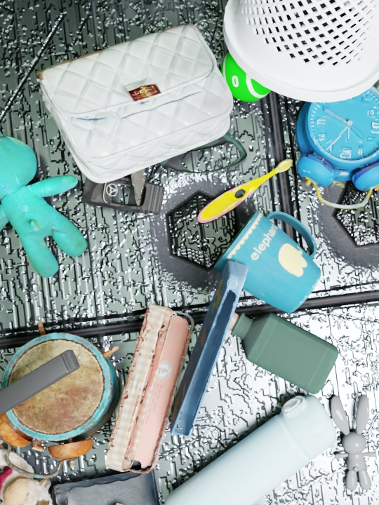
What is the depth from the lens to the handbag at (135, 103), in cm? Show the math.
Opposite edges: (60, 132), (219, 69)
True size parallel to the image plane ≈ 19.0 cm
Size in the image = sqrt((219 - 60)^2 + (132 - 69)^2) = 171 px
Focal length ≈ 640 px
Distance = focal length * true size / size in the image = 640 * 19.0 / 171 = 71.1 cm
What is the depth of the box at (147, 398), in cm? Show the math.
Opposite edges: (170, 308), (124, 472)
True size parallel to the image plane ≈ 19.1 cm
Size in the image = sqrt((170 - 124)^2 + (472 - 308)^2) = 170 px
Distance = focal length * true size / size in the image = 640 * 19.1 / 170 = 71.9 cm
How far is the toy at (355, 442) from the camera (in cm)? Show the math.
Opposite edges: (358, 396), (367, 490)
True size parallel to the image plane ≈ 11.0 cm
Size in the image = sqrt((367 - 358)^2 + (490 - 396)^2) = 94 px
Distance = focal length * true size / size in the image = 640 * 11.0 / 94 = 74.9 cm
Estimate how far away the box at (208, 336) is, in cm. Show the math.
Opposite edges: (238, 262), (175, 434)
True size parallel to the image plane ≈ 20.0 cm
Size in the image = sqrt((238 - 175)^2 + (434 - 262)^2) = 183 px
Distance = focal length * true size / size in the image = 640 * 20.0 / 183 = 69.9 cm
